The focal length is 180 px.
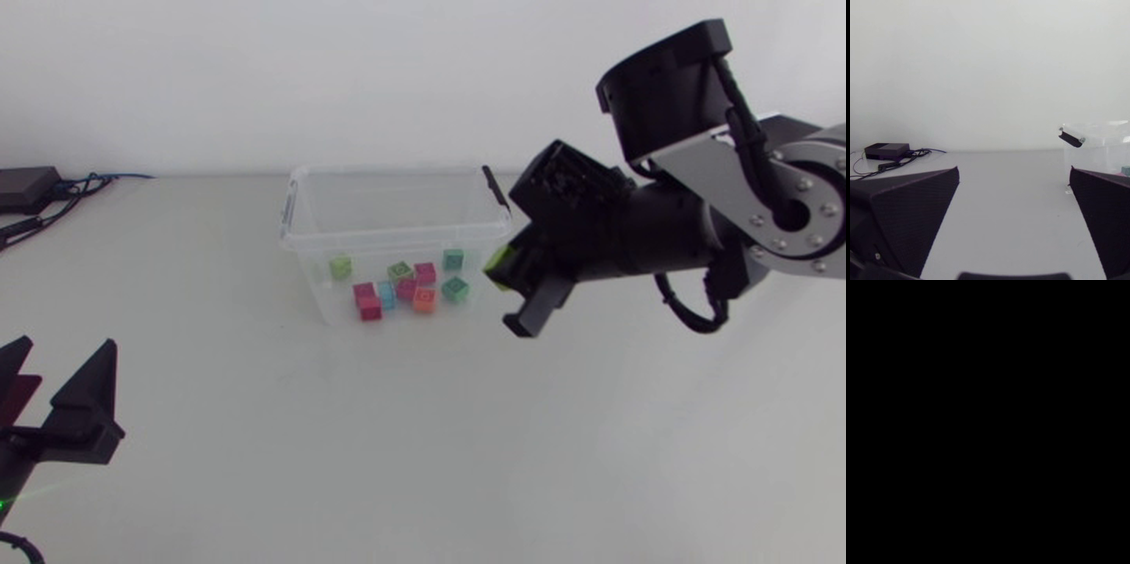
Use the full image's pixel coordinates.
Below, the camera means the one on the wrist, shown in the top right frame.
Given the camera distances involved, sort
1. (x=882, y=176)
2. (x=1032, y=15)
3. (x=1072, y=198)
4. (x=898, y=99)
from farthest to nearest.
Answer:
(x=898, y=99)
(x=1032, y=15)
(x=882, y=176)
(x=1072, y=198)

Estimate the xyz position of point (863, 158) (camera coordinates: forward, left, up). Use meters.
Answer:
(0.765, 0.681, -0.110)

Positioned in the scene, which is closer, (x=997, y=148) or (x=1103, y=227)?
(x=1103, y=227)

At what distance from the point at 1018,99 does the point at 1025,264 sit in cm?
65.1

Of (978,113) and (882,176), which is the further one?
(978,113)

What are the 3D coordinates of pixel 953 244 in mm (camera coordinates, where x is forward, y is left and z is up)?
(283, 74, -194)

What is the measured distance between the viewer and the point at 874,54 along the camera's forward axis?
0.773 metres

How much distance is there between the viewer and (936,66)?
756mm

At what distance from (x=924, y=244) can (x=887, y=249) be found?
0.078ft

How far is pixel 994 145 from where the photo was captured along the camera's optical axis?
81.5cm

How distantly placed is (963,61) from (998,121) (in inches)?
12.56

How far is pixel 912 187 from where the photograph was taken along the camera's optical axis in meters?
0.067

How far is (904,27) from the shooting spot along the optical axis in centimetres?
72.0

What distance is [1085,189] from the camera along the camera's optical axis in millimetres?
82

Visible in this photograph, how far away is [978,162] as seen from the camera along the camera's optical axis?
2.269ft

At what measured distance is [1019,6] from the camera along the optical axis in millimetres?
635

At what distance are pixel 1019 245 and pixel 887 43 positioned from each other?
1.057 m

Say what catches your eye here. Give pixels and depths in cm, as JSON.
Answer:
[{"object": "container", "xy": [1114, 140], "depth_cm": 25.7}]
